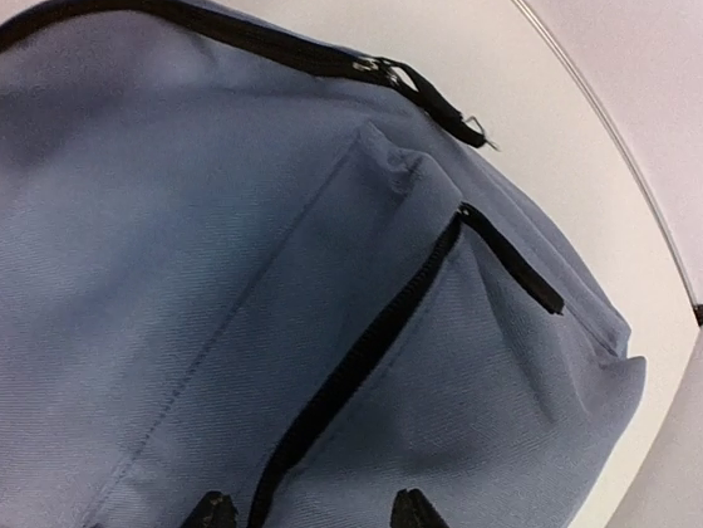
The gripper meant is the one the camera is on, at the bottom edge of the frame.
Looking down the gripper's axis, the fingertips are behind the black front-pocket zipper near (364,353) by 2.9 centimetres.
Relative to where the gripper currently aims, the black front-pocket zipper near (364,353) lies 1.0 centimetres right and 2.5 centimetres up.
